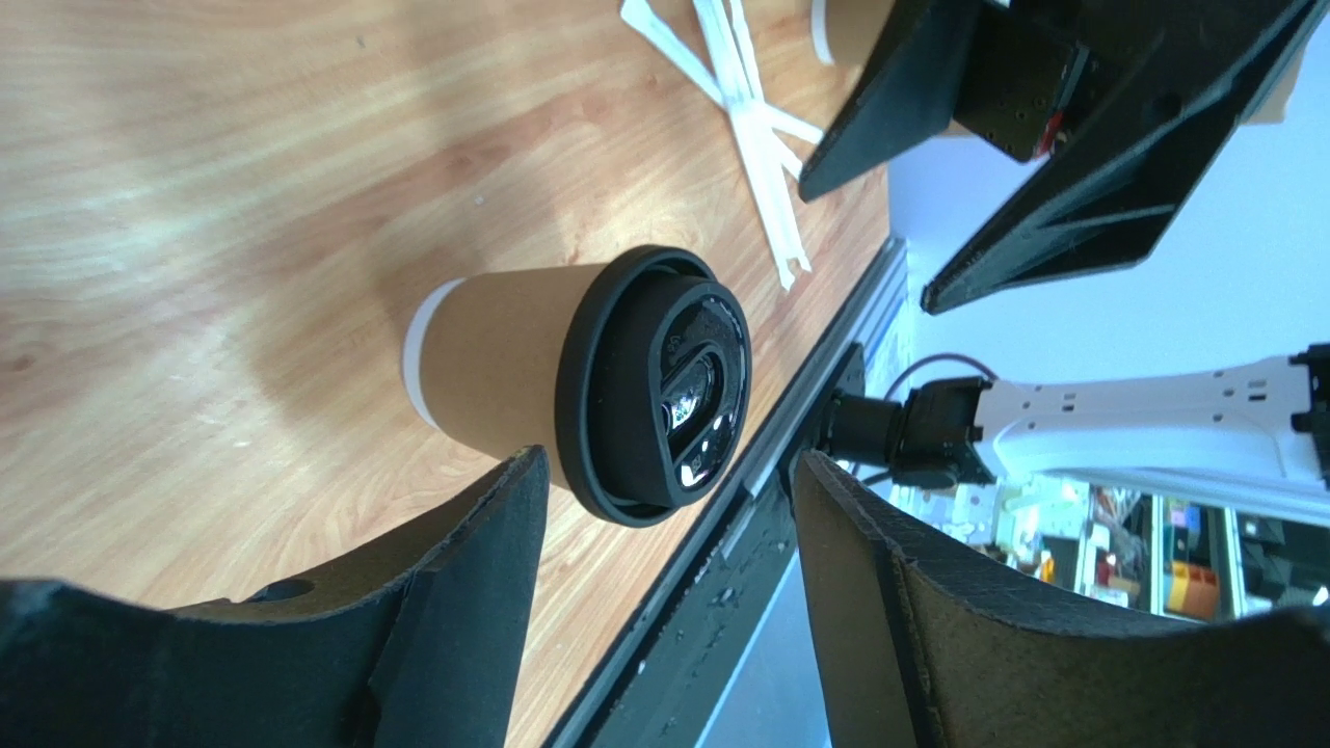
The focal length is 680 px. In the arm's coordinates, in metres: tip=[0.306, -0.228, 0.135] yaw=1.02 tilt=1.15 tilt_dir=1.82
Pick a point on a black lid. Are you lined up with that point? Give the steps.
Black lid: at (658, 351)
Going straight down, the gripper lands at: (336, 400)
Error right in the picture ≈ 0.032 m
Error up in the picture ≈ 0.021 m
Picture right, in the arm's axes = (cos(yaw), sin(yaw)) = (cos(1.02), sin(1.02)) = (0.523, 0.852)
Picture up, in the arm's axes = (-sin(yaw), cos(yaw)) = (-0.852, 0.523)
Move = error right × picture right + error up × picture up = 0.032 × (0.523, 0.852) + 0.021 × (-0.852, 0.523) = (-0.001, 0.038) m
New position = tip + move = (0.306, -0.228) + (-0.001, 0.038) = (0.305, -0.190) m
Distance to move = √((-0.001)² + 0.038²) = 0.038 m
Lined up (within 0.02 m)? 0.038 ≥ 0.02, so no
